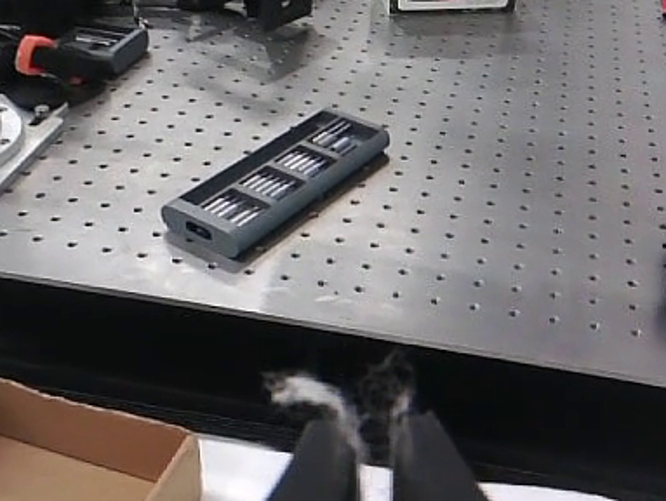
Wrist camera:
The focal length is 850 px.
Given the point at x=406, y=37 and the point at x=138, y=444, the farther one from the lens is the point at x=406, y=37.
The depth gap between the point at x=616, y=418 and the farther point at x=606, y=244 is 9 cm.
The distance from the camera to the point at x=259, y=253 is 58 cm.
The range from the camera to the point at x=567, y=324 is 53 cm.
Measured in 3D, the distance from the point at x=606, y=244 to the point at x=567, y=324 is 10 cm.
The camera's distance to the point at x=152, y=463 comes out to 48 cm.
